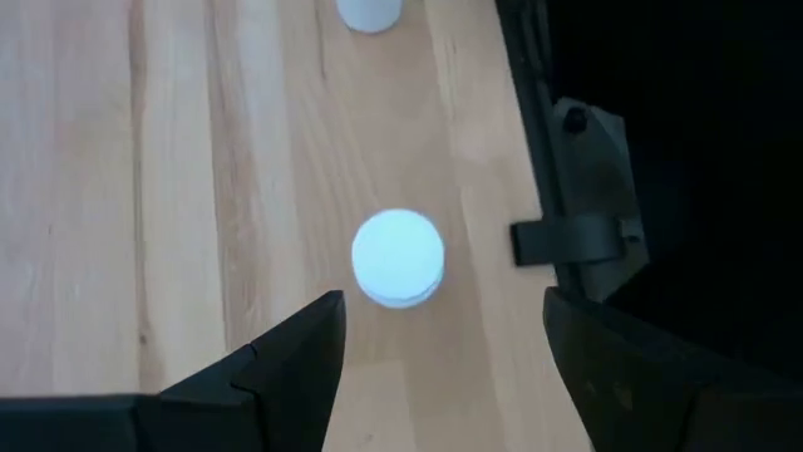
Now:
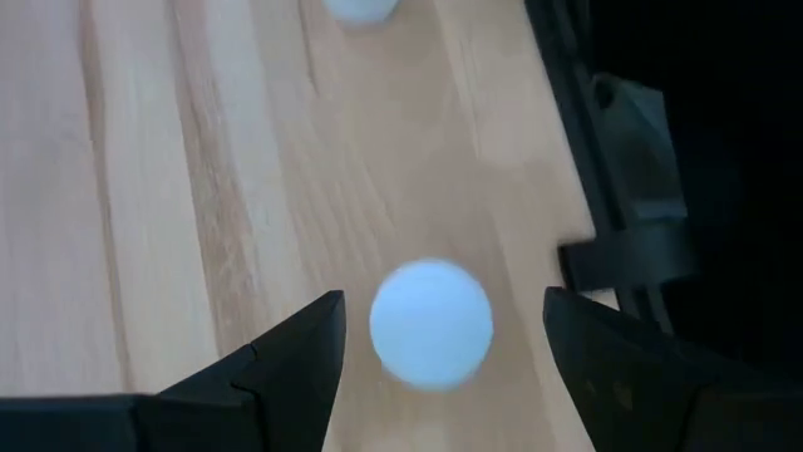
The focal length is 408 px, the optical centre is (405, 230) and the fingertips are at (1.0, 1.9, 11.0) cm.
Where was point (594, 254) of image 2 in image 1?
[539, 234]
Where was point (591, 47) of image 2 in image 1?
[553, 70]
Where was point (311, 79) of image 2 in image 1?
[322, 75]
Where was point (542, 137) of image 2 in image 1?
[507, 139]
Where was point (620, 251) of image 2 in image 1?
[561, 234]
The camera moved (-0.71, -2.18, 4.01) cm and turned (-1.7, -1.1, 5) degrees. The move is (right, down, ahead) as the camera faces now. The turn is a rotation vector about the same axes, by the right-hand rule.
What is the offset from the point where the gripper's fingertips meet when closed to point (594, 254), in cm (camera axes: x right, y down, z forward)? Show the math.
Same point in image 1: (539, 234)
Lens distortion: small
Without the rotation = (539, 234) rotated by (1.7, 1.1, -5) degrees = (547, 210)
Parallax in x = 547 − 594 = -47 px
Pixels from centre = 547 − 405 = 142 px
Depth = (focal length × move right − pixels from centre × move ahead) / parallax = (408 × (-0.71) − 142 × 4.01) / (-47) = (-289.68 − 569.42) / (-47) = -859.1 / (-47) = 18.3 cm
Right of the camera = (x − centre x) × depth / focal length = (594 − 405) × 18.3 / 408 = 8.5 cm
Down from the camera = (y − centre y) × depth / focal length = (254 − 230) × 18.3 / 408 = 1.1 cm
Offset = (right, down, depth) − fingertips = (8.5, 1.1, 18.3) − (1.0, 1.9, 11.0) = (7.5, -0.8, 7.3) cm
Between the fingers? no
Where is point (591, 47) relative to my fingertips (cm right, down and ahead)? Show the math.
Same point in image 1: (553, 70)
Lens distortion: small
Without the rotation = (553, 70) rotated by (1.7, 1.1, -5) degrees = (548, 42)
Parallax in x = 548 − 591 = -43 px
Pixels from centre = 548 − 405 = 143 px
Depth = (focal length × move right − pixels from centre × move ahead) / parallax = (408 × (-0.71) − 143 × 4.01) / (-43) = (-289.68 − 573.43) / (-43) = -863.11 / (-43) = 20.1 cm
Right of the camera ≈ 9.3 cm
Down from the camera ≈ -9.1 cm
Offset = (right, down, depth) − fingertips = (9.3, -9.1, 20.1) − (1.0, 1.9, 11.0) = (8.3, -11.0, 9.1) cm
Between the fingers? no
